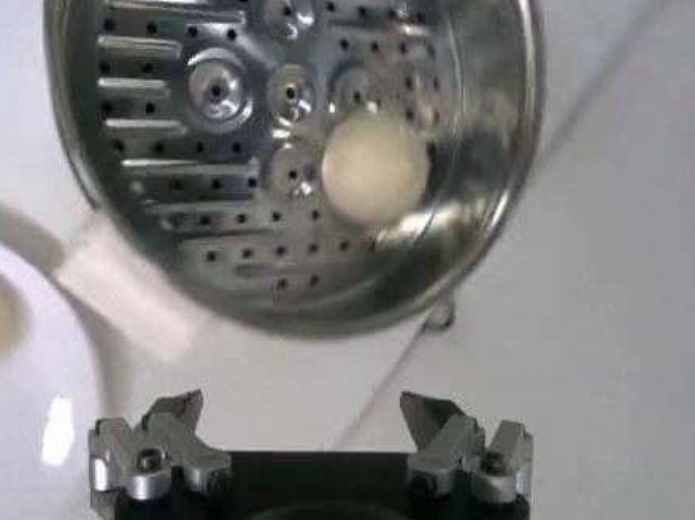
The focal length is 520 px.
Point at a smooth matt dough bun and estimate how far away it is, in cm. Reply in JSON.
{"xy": [376, 165], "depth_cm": 33.5}
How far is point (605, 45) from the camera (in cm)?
60.8
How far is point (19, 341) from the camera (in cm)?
42.7
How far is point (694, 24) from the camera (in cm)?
54.2
